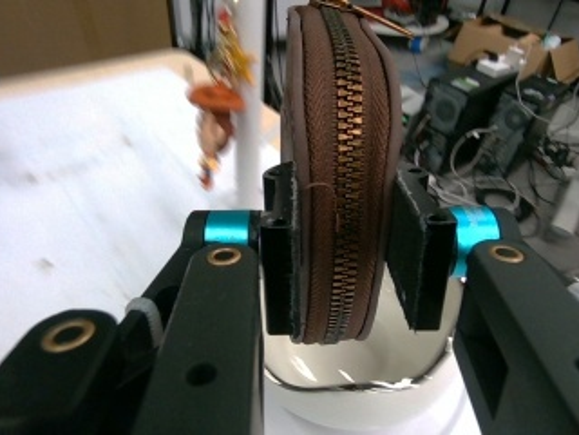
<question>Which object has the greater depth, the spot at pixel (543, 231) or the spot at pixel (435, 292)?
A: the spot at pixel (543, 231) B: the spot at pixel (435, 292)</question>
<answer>A</answer>
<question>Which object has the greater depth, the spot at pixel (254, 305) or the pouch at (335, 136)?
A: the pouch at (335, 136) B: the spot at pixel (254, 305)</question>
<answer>A</answer>
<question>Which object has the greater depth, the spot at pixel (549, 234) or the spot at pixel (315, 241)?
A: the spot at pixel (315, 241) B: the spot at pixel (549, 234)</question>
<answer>B</answer>
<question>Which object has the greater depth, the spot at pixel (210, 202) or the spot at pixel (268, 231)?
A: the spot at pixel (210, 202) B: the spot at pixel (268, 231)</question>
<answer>A</answer>
